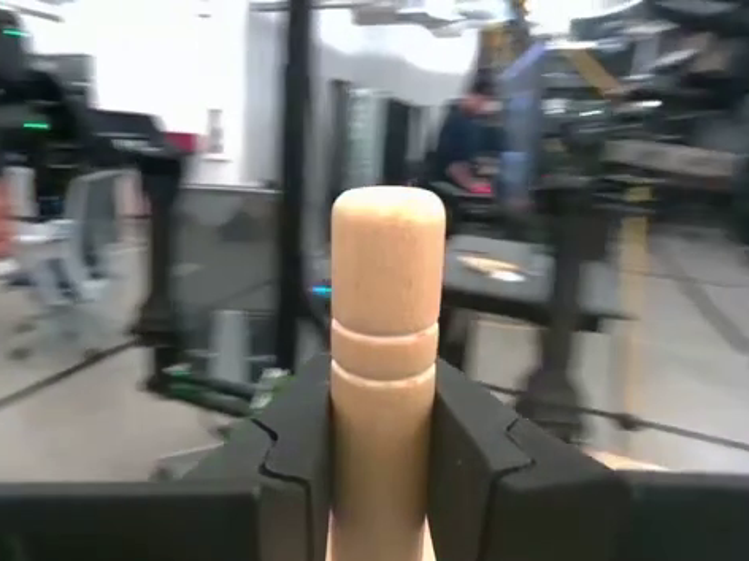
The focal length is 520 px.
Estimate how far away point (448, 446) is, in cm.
7.8
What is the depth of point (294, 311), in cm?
73.7
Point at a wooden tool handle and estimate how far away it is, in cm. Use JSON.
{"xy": [386, 216], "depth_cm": 7.3}
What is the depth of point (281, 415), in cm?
7.4
